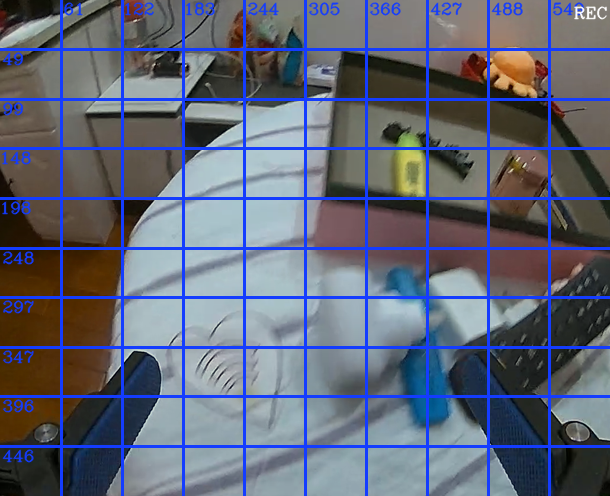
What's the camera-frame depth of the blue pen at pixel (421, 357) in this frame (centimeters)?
20.0 centimeters or so.
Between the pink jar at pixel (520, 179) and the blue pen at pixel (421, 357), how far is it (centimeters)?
Approximately 18.4 centimeters.
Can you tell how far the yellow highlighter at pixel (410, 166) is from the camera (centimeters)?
30.0 centimeters.
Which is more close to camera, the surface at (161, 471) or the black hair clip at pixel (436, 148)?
Going with the surface at (161, 471).
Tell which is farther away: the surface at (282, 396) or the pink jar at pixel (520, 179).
The pink jar at pixel (520, 179) is the farther one.
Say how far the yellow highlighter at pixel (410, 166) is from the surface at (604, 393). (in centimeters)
That's roughly 25.2 centimeters.
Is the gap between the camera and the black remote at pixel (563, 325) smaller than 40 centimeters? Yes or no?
Yes
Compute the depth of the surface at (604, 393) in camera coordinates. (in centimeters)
Close to 19.2 centimeters.
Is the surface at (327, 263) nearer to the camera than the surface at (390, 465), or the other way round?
The surface at (390, 465) is nearer.
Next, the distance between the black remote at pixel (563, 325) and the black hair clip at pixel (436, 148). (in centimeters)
Looks like 20.8 centimeters.
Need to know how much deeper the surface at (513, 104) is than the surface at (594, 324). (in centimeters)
Approximately 19.1 centimeters.
